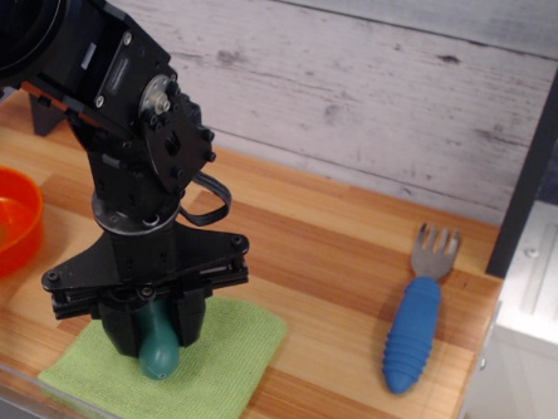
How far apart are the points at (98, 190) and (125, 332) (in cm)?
9.4
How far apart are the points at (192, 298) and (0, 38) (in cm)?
20.4
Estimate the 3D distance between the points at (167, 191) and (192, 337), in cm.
11.9
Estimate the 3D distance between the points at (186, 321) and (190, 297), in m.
0.021
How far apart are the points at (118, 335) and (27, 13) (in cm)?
22.2
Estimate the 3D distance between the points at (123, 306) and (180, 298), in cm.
2.9
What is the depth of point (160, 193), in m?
0.326
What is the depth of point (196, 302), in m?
0.388
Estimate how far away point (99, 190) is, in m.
0.330
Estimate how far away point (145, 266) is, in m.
0.361
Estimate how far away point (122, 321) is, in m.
0.388
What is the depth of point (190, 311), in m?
0.393
